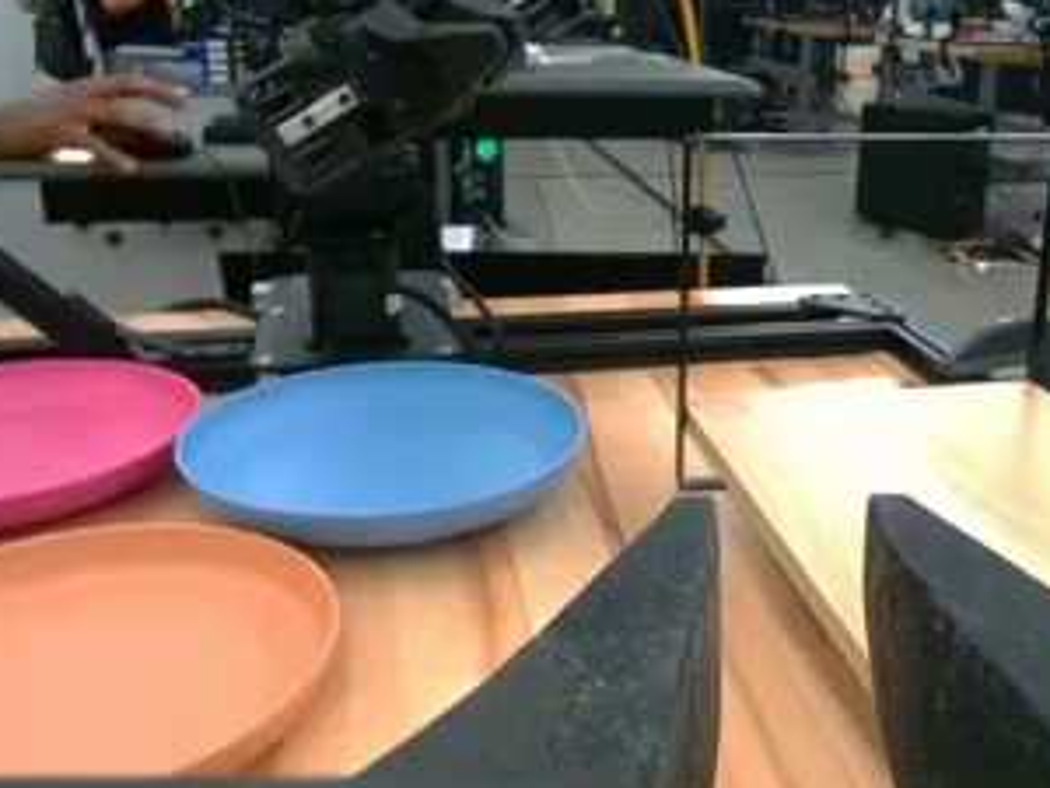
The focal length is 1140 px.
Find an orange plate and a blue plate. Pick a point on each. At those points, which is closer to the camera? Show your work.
Orange plate: at (110, 649), depth ≈ 43.5 cm
Blue plate: at (379, 453), depth ≈ 59.0 cm
Comparison: 43.5 < 59.0
Closer: orange plate
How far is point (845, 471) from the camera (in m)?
0.506
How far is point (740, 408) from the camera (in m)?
0.572
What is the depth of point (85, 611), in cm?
46.1
